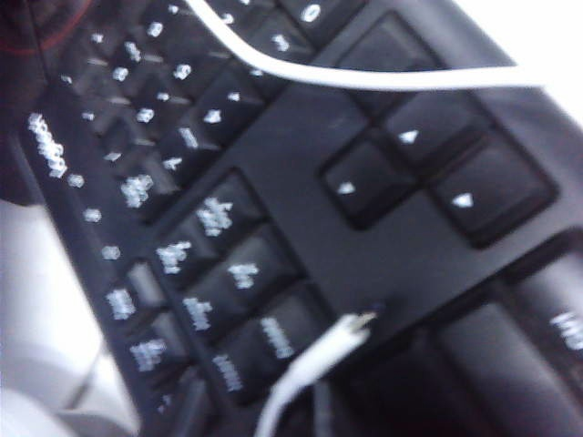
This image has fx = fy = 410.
the spot at (141,325) distance from viewpoint: 5.3 in
distance the spot at (105,245) to the spot at (553,364): 5.3 in
closest to lens, the spot at (90,66) or the spot at (553,364): the spot at (553,364)
which farther the spot at (12,247) or the spot at (56,173): the spot at (12,247)
the spot at (105,245) distance to camera: 5.7 in
3D distance between the spot at (111,245) and the spot at (141,325): 1.2 in
depth to the spot at (111,245): 5.7 in
